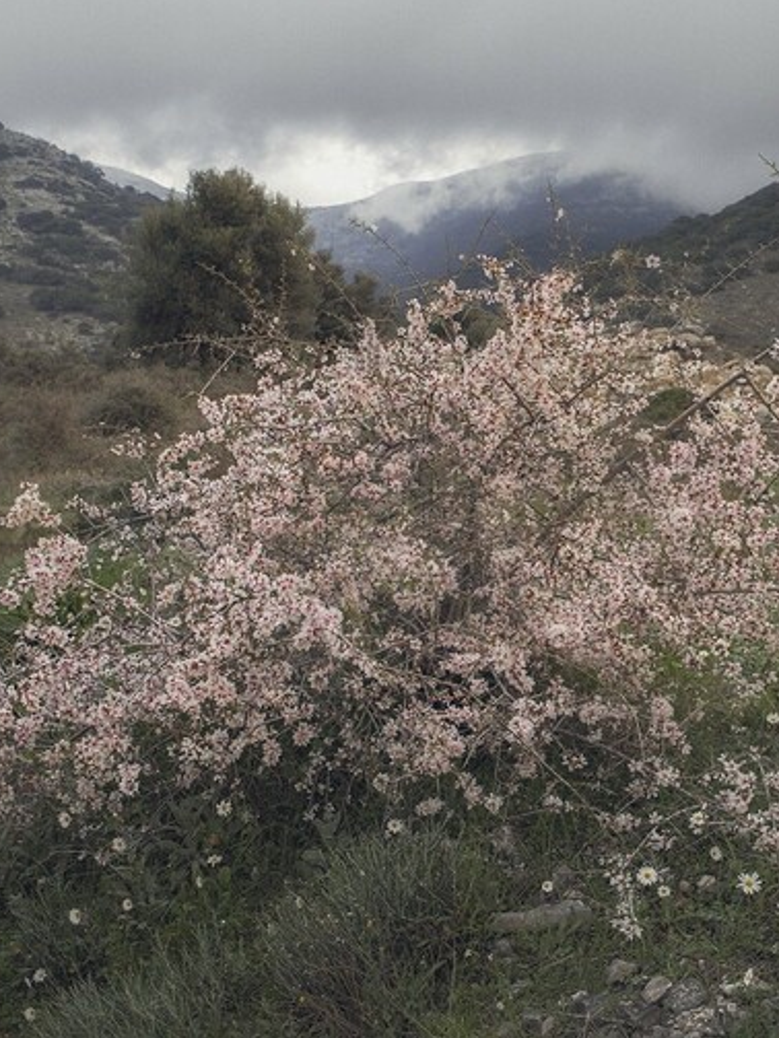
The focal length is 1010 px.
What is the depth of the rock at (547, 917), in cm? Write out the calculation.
Edge pixels: (491, 928), (591, 910)
Physical size ≈ 35.5 cm
Size in pixels = √((591 − 491)² + (928 − 910)²) = 102 px
Depth = focal length × physical size ÷ size in pixels = 1010 × 35.5 ÷ 102 = 351.5 cm
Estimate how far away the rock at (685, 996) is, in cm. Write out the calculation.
Edge pixels: (662, 1003), (706, 990)
Physical size ≈ 14.2 cm
Size in pixels = √((706 − 662)² + (1003 − 990)²) = 46 px
Depth = focal length × physical size ÷ size in pixels = 1010 × 14.2 ÷ 46 = 311.8 cm
